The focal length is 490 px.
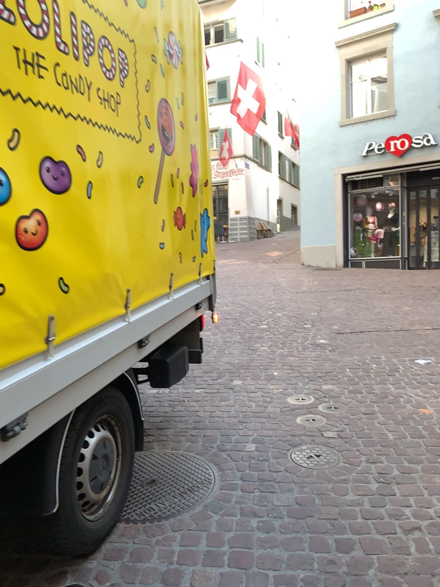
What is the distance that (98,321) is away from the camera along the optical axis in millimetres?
1914

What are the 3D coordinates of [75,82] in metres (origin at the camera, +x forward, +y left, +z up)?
(1.70, 0.50, 0.73)

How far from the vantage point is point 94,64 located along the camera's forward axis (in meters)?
1.83

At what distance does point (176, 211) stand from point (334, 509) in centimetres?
175

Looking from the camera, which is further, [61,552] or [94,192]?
[61,552]

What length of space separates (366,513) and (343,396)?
1.51m

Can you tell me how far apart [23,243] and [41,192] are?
18 centimetres

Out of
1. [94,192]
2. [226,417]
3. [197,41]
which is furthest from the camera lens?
[226,417]

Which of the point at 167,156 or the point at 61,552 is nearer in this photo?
the point at 61,552

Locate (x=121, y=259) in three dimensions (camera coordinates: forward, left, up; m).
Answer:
(2.08, 0.42, 0.14)

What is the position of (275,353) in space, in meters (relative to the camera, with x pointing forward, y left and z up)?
(4.92, -0.54, -0.62)

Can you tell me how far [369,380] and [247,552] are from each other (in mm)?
2329

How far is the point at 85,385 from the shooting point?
6.03ft

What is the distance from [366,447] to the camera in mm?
2873

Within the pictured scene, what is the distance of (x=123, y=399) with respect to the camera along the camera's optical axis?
7.74 ft

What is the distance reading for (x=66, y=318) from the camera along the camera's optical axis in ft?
5.50

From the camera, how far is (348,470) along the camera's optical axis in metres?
2.62

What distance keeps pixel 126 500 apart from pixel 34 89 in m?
1.87

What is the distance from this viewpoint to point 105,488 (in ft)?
7.07

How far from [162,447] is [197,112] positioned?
2.06m

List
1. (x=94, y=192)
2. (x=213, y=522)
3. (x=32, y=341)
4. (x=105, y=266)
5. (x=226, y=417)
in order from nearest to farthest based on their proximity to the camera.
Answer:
(x=32, y=341) → (x=94, y=192) → (x=105, y=266) → (x=213, y=522) → (x=226, y=417)

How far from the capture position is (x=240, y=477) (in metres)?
2.60

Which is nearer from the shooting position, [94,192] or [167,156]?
[94,192]
